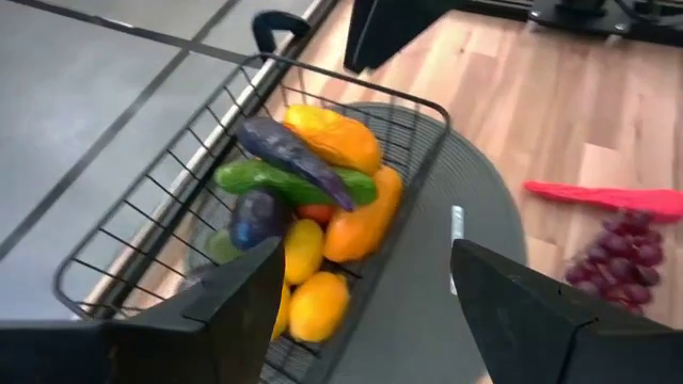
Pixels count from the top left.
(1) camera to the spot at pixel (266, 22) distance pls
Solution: 0.545 meters.
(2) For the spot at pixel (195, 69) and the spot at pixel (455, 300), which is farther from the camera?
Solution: The spot at pixel (195, 69).
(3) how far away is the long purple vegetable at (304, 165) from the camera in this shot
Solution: 0.305 meters.
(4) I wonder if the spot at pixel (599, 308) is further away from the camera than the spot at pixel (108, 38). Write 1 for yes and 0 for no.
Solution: 0
